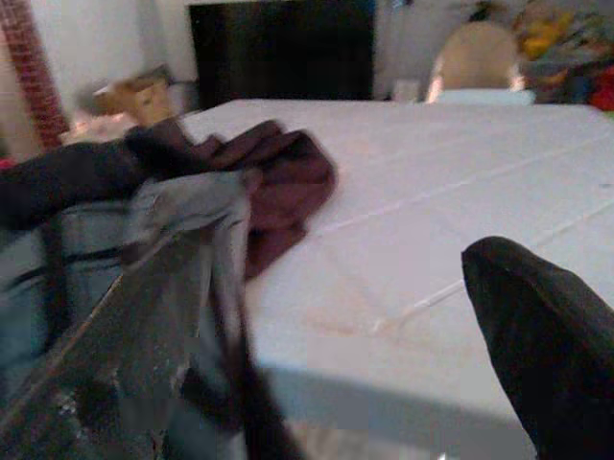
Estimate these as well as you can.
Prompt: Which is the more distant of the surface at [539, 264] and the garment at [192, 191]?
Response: the garment at [192, 191]

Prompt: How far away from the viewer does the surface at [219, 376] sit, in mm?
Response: 176 mm

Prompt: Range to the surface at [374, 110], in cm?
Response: 81.0 cm

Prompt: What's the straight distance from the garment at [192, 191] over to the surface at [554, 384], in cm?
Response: 23.3 cm

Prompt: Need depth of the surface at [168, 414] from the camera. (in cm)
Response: 7.2 cm

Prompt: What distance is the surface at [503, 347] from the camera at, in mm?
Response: 85 mm

